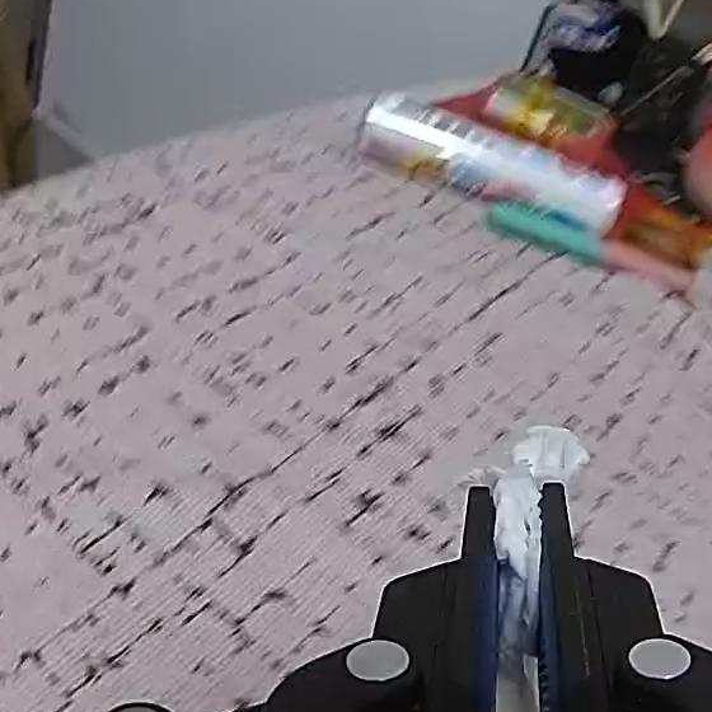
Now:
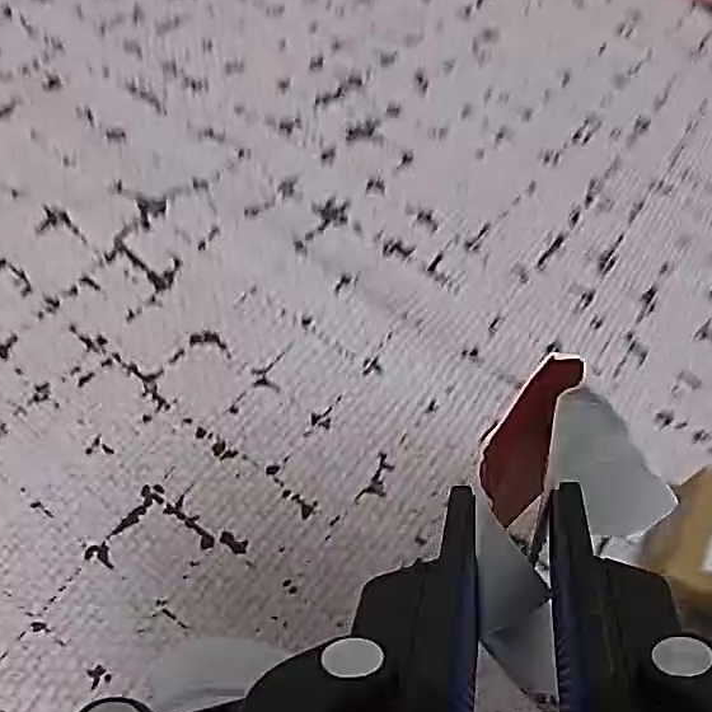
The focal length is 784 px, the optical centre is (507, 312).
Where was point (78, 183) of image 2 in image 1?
[173, 461]
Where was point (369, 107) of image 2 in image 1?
[396, 409]
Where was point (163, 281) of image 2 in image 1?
[244, 549]
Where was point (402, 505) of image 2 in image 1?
out of view
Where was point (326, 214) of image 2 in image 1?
[363, 502]
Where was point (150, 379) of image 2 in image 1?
[238, 622]
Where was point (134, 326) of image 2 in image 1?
[223, 581]
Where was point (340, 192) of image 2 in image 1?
[373, 484]
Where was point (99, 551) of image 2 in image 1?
out of view
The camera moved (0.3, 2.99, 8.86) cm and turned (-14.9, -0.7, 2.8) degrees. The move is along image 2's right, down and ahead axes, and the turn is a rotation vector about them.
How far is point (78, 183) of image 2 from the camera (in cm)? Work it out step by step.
In image 1: (173, 461)
Lens distortion: too large to triangulate
Depth ≈ 22.1 cm
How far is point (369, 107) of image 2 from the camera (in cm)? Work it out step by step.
In image 1: (396, 409)
Lens distortion: too large to triangulate
Depth ≈ 29.2 cm
